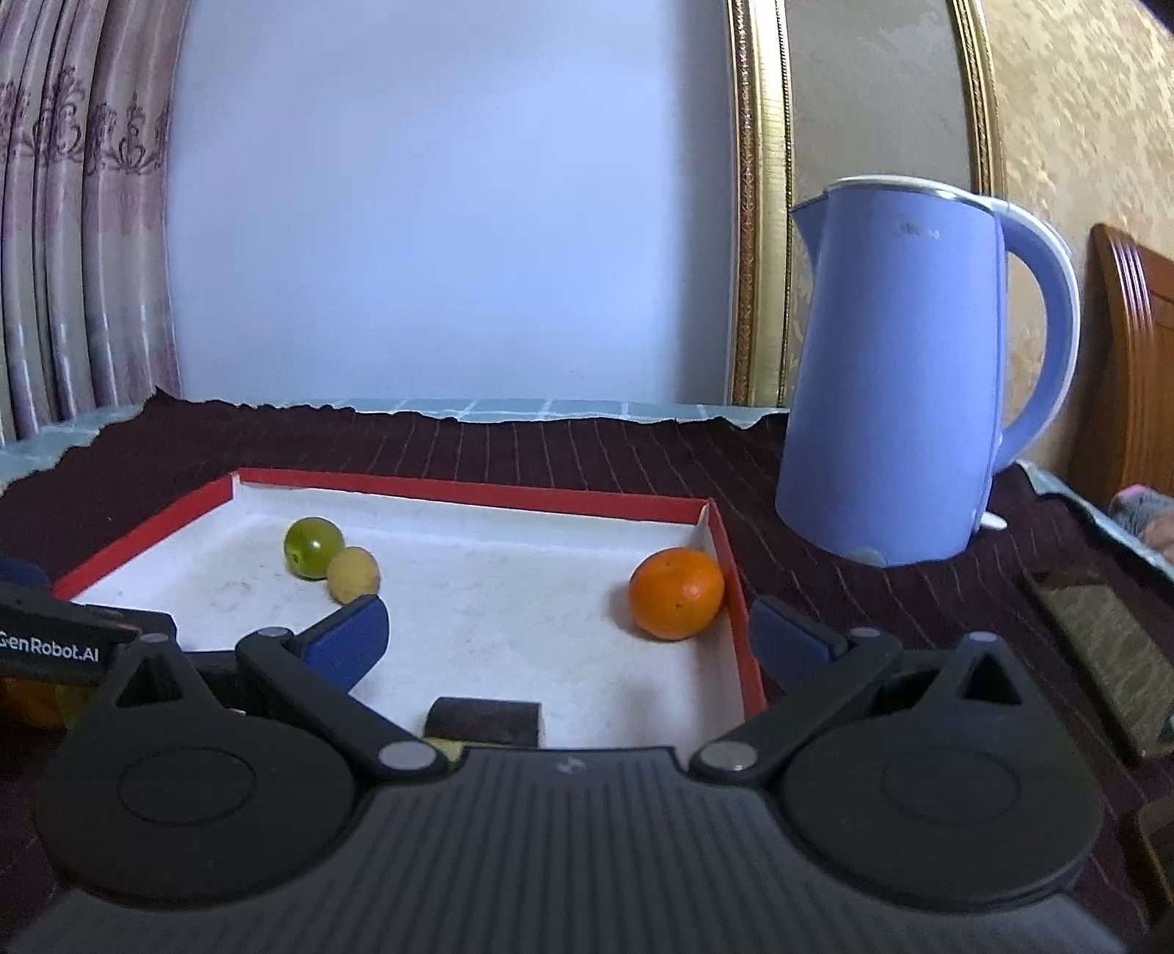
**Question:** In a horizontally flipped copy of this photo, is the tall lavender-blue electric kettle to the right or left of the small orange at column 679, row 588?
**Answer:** Left

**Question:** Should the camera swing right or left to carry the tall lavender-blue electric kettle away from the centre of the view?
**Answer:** Left

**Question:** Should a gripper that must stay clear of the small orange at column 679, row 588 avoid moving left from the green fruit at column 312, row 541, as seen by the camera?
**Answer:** No

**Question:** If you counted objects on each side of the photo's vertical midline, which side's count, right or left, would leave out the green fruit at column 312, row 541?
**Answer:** Right

